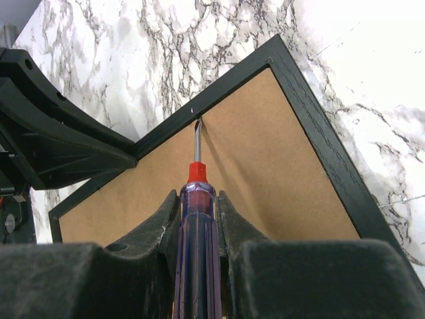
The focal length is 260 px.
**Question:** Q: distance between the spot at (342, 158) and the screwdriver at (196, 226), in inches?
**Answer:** 3.9 inches

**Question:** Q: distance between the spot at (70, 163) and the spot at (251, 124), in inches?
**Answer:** 6.1 inches

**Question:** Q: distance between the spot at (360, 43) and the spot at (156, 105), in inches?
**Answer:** 7.1 inches

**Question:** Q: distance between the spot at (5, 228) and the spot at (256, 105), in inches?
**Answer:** 18.1 inches

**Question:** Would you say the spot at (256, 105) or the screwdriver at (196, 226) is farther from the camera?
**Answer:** the spot at (256, 105)

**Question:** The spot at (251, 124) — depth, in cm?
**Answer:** 19.0 centimeters

